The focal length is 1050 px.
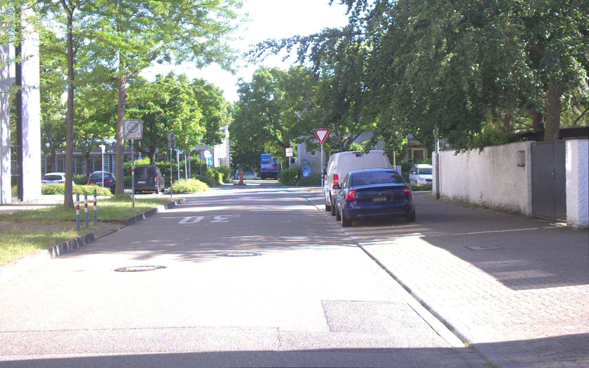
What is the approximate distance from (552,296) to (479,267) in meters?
3.51

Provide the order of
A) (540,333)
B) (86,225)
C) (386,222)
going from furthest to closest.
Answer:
(386,222) → (86,225) → (540,333)

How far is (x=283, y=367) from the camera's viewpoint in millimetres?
8028

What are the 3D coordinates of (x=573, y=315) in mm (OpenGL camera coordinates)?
(2779, -1330, -10398)

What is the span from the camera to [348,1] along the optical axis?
77.3 ft

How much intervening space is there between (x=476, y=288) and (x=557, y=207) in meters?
11.4

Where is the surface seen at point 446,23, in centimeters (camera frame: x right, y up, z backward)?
(316, 319, -2157)

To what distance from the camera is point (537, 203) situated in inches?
989

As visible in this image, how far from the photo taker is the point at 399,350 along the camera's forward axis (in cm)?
895

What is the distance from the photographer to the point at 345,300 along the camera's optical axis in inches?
477

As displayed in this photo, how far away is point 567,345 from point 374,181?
56.6ft

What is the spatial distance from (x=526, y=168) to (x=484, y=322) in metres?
16.3

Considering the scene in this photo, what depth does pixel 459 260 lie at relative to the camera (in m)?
16.4

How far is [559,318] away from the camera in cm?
1020

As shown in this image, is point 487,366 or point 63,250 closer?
point 487,366

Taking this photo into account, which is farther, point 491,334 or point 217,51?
point 217,51

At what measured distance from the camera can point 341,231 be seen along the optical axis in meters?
24.8

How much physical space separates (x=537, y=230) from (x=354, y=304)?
10880 millimetres

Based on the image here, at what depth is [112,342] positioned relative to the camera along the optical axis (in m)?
9.17

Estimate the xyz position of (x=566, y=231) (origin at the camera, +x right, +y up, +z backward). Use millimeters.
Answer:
(5561, -1023, -21326)

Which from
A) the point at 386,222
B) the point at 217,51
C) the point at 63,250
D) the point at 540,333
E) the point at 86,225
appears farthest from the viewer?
the point at 217,51

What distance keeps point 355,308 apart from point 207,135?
57701 mm

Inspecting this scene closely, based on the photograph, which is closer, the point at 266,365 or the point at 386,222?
the point at 266,365
